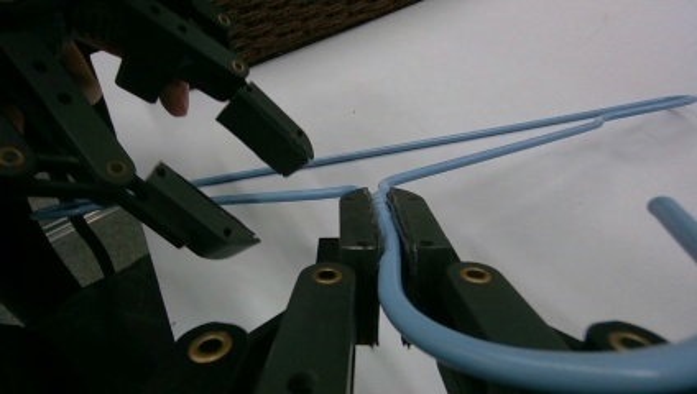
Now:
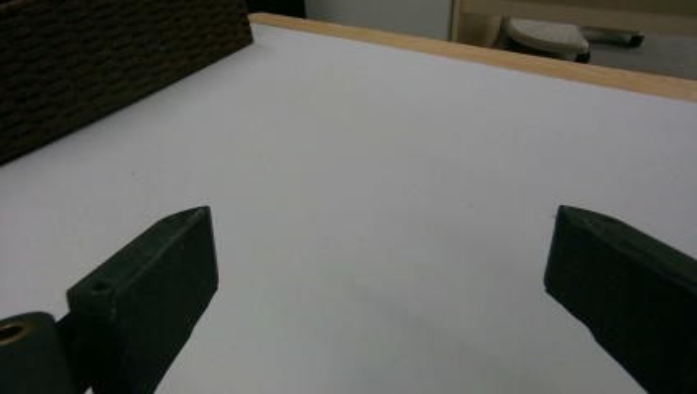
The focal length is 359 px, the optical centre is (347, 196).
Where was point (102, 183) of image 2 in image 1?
[319, 116]
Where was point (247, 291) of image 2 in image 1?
[569, 321]
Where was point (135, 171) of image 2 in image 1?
[357, 109]
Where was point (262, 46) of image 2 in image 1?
out of view
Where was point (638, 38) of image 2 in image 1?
out of view
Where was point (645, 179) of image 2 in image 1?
out of view
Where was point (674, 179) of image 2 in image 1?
out of view
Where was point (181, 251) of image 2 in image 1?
on the gripper
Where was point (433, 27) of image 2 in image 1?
out of view
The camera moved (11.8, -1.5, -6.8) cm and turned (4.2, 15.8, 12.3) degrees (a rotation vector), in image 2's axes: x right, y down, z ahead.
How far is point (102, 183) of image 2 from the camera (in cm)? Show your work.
In image 1: (319, 116)
Lens distortion: small
Corrected for the turn = (319, 116) rotated by (-4.2, -15.8, -12.3) degrees = (201, 158)
Disparity in x = 201 - 102 = 99 px
Pixels from centre = 201 - 347 = -146 px
Depth = (focal length * move right - pixels from centre * move ahead) / disparity = (359 * 11.8 - (-146) * (-6.8)) / 99 = (4236.2 - 992.8) / 99 = 3243.4 / 99 = 32.8 cm
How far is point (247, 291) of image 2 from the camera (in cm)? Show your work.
In image 1: (569, 321)
Lens distortion: small
Corrected for the turn = (569, 321) rotated by (-4.2, -15.8, -12.3) degrees = (474, 298)
Disparity in x = 474 - 247 = 227 px
Pixels from centre = 474 - 347 = 127 px
Depth = (focal length * move right - pixels from centre * move ahead) / disparity = (359 * 11.8 - 127 * (-6.8)) / 227 = (4236.2 - (-863.6)) / 227 = 5099.8 / 227 = 22.5 cm
